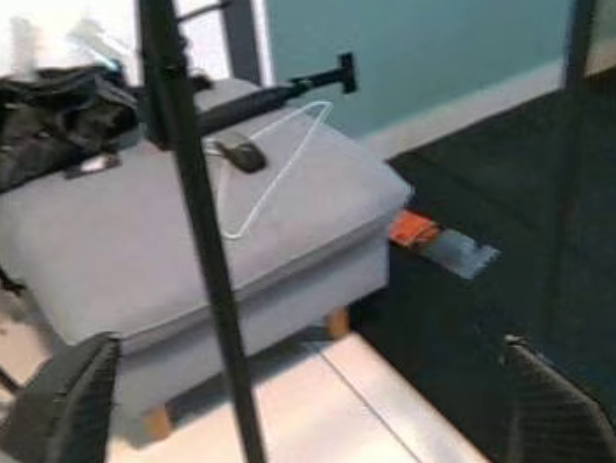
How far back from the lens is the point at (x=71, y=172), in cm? 106.0 cm
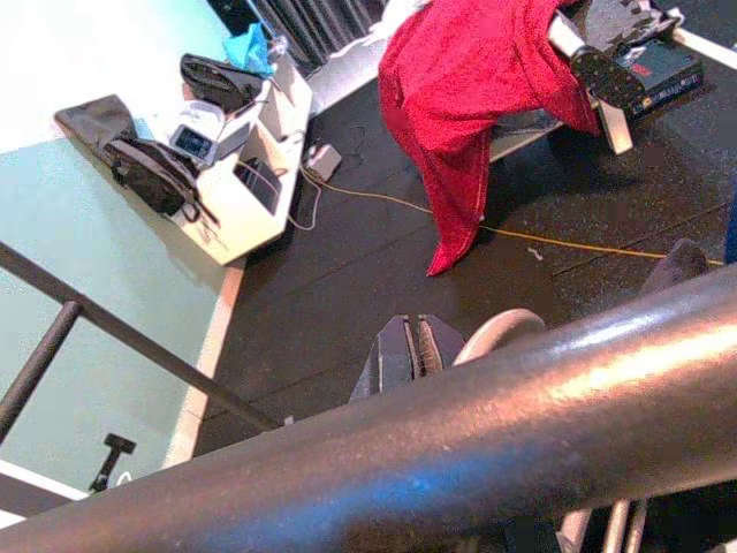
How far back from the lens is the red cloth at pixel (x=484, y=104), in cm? 104.4 cm
